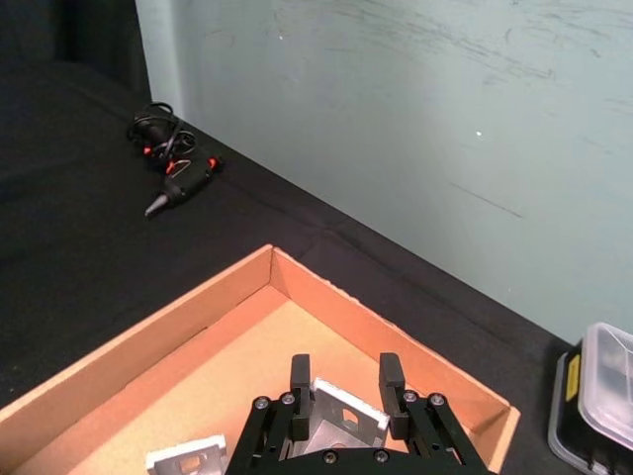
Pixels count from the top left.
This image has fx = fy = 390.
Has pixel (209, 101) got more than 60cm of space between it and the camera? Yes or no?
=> yes
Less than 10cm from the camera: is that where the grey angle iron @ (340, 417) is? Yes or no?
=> no
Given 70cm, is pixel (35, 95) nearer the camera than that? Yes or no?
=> yes
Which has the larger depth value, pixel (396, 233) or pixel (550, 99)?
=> pixel (396, 233)
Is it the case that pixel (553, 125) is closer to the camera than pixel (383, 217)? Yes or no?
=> yes
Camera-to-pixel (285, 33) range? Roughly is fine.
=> 71cm
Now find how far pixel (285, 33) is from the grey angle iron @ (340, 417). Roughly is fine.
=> 72cm
